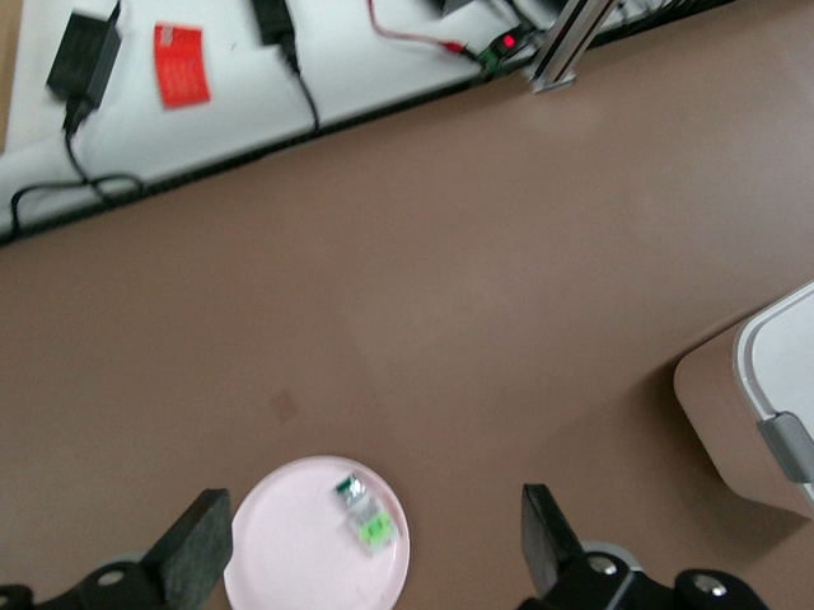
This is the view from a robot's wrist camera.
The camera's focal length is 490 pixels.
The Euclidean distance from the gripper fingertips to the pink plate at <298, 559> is 41 cm.
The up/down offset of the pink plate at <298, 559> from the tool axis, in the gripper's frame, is 22 cm down.
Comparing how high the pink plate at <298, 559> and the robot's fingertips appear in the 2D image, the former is lower.
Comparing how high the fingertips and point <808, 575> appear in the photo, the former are higher.
